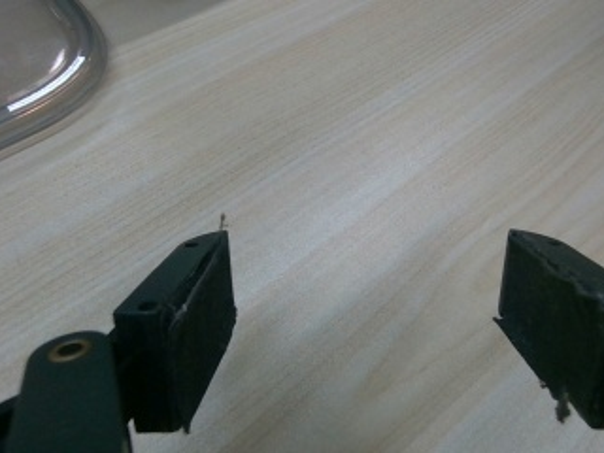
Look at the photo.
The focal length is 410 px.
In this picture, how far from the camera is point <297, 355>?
About 11.8 cm.
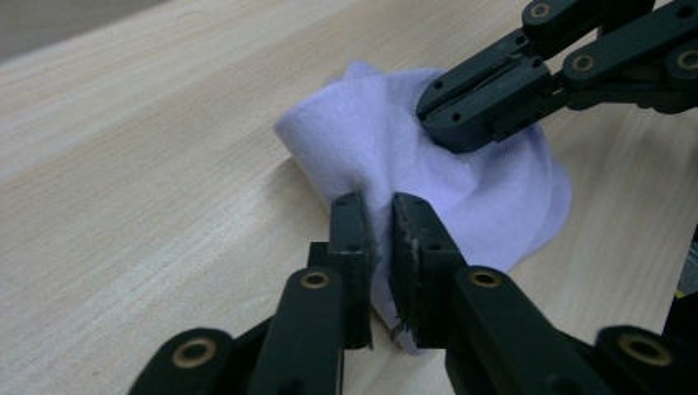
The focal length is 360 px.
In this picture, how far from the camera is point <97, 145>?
About 11.4 cm.
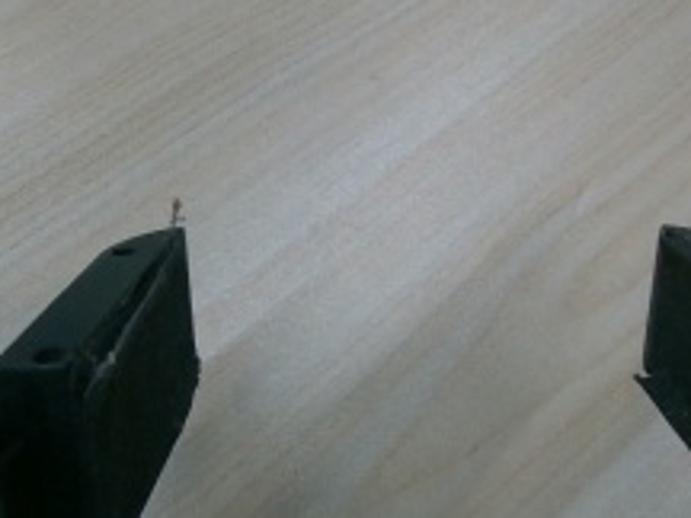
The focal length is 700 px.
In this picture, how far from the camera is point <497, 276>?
About 13.1 cm.
